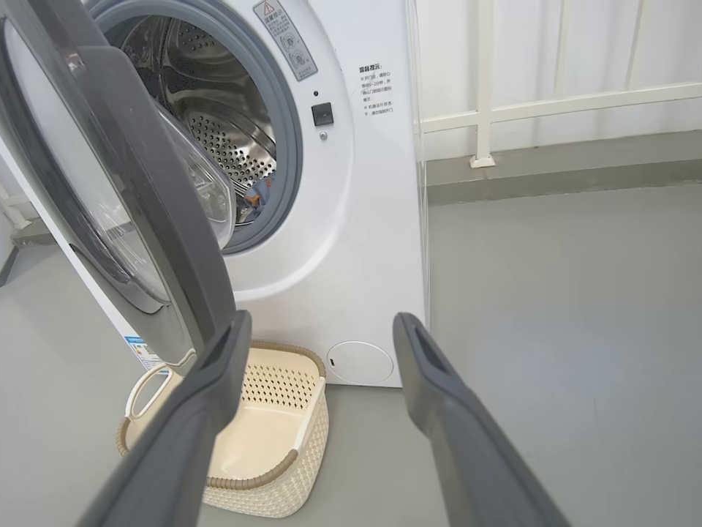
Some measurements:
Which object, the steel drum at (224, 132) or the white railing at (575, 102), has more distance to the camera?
My answer is the white railing.

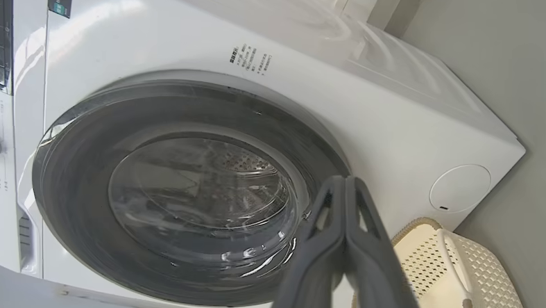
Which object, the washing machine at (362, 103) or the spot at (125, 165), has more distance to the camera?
My answer is the spot at (125, 165).

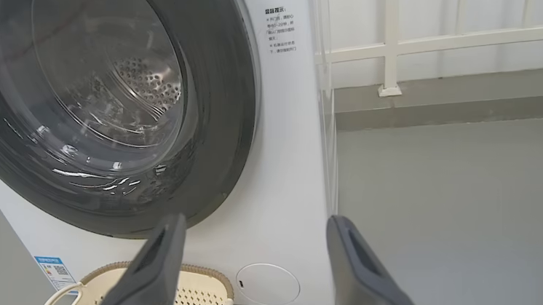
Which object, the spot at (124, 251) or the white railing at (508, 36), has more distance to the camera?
My answer is the white railing at (508, 36).

